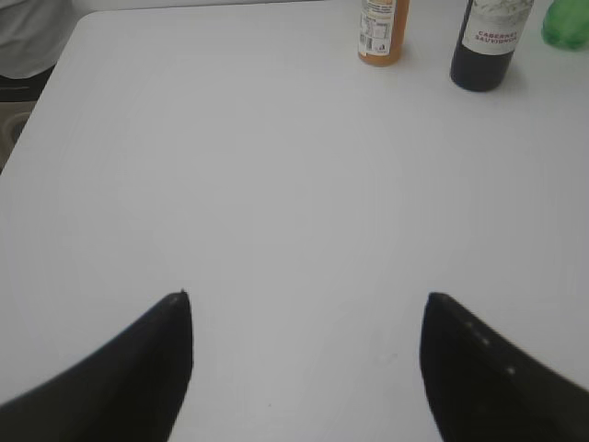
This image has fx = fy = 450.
### Which is at less depth: the spot at <95, 310> or the spot at <152, 109>? Format: JSON
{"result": "spot at <95, 310>"}

### Judging by depth only, is the spot at <207, 190> nearer to the viewer than the spot at <327, 293>? Format: JSON
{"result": false}

### how far between the spot at <515, 338> and the spot at <152, 109>
Report lengths in inches. Round it. Format: JSON
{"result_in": 15}

### Need the farther of the spot at <258, 422> and the spot at <71, 214> from the camera. Format: JSON
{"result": "spot at <71, 214>"}

### Using depth, how far is the spot at <258, 422> from the spot at <71, 214> (inches)? Round it. Format: JSON
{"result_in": 9}

